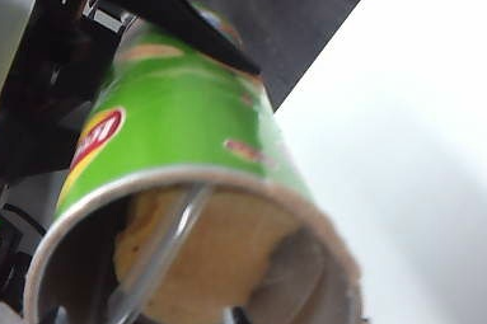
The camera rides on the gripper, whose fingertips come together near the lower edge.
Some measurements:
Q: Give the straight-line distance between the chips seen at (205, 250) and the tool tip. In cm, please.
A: 5.1 centimetres
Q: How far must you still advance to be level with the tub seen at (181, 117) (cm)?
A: 6.2 centimetres
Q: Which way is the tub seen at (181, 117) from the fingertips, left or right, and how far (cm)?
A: right: 0.3 centimetres
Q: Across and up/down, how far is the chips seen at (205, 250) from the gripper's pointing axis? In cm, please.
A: right: 1.0 centimetres and down: 2.9 centimetres
